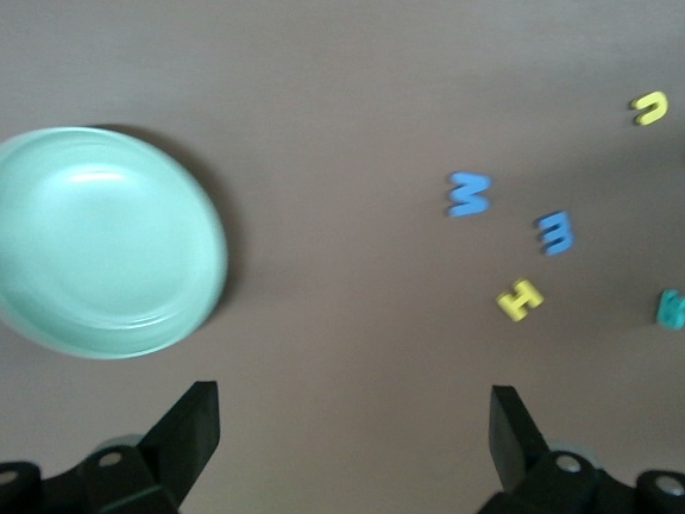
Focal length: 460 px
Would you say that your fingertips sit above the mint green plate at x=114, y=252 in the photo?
No.
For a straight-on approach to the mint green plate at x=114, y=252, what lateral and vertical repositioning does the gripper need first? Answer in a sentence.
The horizontal and vertical correction to target the mint green plate is 22.3 cm left and 2.5 cm up.
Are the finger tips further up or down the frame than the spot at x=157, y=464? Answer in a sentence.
In the frame, the finger tips appear further up.
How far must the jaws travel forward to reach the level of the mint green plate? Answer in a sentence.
Looking down the gripper's axis, the fingertips are behind the mint green plate by 23.4 cm.
